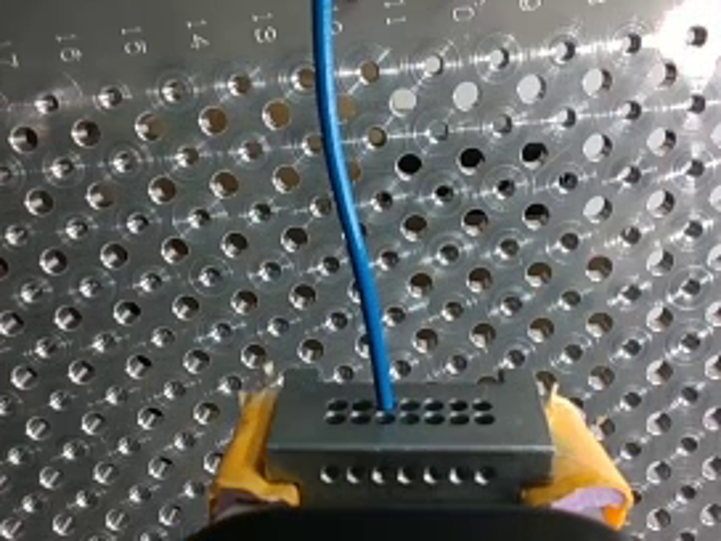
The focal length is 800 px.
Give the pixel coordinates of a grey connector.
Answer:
[409, 436]

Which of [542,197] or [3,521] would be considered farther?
[3,521]

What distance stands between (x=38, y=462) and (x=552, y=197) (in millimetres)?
205

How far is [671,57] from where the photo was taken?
244 millimetres

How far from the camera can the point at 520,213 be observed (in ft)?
0.853

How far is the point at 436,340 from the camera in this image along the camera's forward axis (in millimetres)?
276

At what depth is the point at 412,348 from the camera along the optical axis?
0.275m

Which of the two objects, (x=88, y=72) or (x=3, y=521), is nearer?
(x=88, y=72)

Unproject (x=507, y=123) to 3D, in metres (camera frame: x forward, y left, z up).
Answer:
(0.255, -0.047, 0.047)

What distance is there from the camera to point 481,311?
0.886 feet

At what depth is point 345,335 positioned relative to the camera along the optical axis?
0.275 meters

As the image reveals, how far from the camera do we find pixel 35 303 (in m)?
0.275

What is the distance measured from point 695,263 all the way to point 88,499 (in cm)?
23.3

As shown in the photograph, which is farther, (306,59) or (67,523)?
(67,523)

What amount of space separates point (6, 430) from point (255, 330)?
0.323ft

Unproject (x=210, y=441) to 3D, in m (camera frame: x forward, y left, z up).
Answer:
(0.288, 0.054, -0.062)

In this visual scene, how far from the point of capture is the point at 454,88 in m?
0.250

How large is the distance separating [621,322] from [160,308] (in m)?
0.157
